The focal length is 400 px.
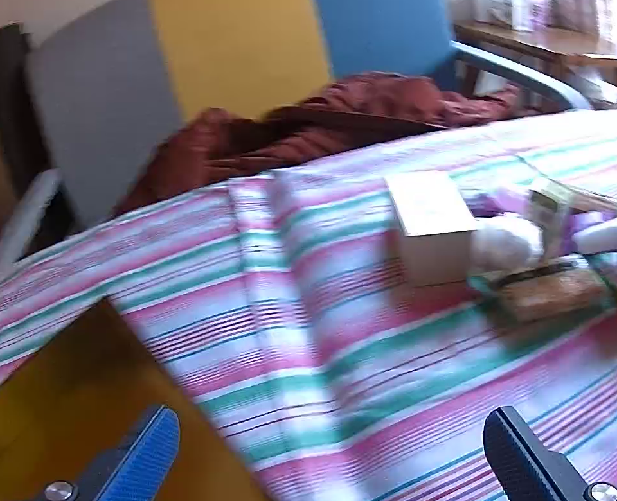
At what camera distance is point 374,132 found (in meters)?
0.574

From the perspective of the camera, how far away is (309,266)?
0.350 metres

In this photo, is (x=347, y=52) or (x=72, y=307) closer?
(x=72, y=307)

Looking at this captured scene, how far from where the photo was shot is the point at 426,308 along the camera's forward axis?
0.286 metres

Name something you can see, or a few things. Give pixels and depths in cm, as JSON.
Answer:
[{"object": "gold tray", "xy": [88, 391], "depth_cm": 28.8}]

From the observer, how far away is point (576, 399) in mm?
199

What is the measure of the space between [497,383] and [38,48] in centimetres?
119.2

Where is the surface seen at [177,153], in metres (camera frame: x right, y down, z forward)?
(-0.207, -0.156, 0.591)

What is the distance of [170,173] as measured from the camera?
58.3cm

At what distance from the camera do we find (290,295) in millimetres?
338

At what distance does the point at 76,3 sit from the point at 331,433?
131.3 centimetres

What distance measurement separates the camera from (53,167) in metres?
0.884

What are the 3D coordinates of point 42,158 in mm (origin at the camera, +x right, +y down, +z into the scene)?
(-753, -282, 913)

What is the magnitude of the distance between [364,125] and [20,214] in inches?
29.40

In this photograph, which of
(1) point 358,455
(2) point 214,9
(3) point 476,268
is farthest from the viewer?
(2) point 214,9

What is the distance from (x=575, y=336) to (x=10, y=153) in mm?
1284

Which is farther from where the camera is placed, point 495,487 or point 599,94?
point 599,94

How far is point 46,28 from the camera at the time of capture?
2.878 ft
